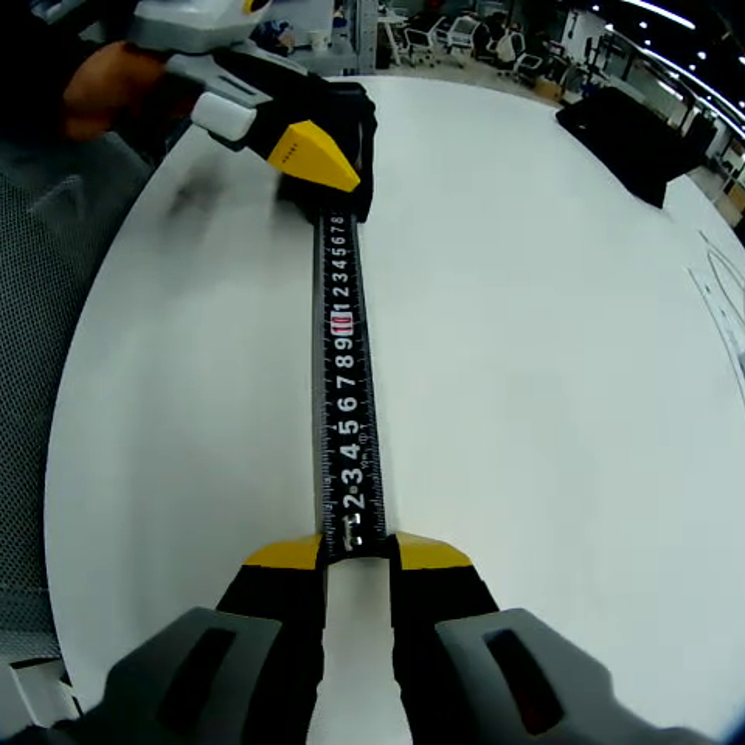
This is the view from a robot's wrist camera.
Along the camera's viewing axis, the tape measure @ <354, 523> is 11.5 cm out.
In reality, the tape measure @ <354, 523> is 2.3 cm wide.
